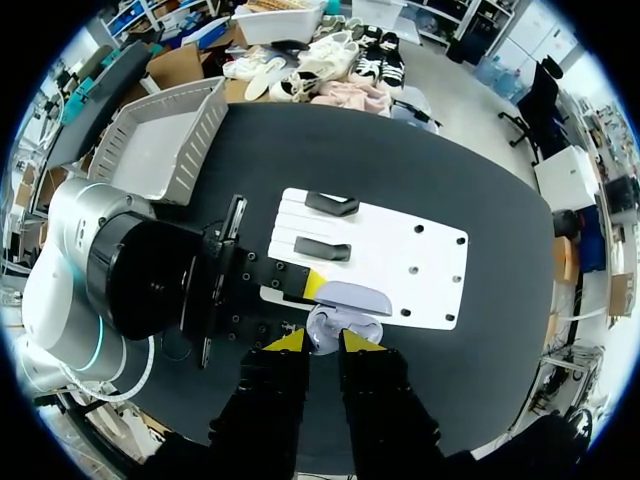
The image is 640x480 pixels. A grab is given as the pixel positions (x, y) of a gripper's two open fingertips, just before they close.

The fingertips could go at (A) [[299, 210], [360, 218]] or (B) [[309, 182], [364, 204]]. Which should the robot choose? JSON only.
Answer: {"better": "A", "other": "slips"}

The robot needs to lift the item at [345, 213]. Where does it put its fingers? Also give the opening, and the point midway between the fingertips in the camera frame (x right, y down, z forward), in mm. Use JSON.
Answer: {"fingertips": [[327, 222], [333, 194]], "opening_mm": 41, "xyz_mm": [8, -58, 279]}

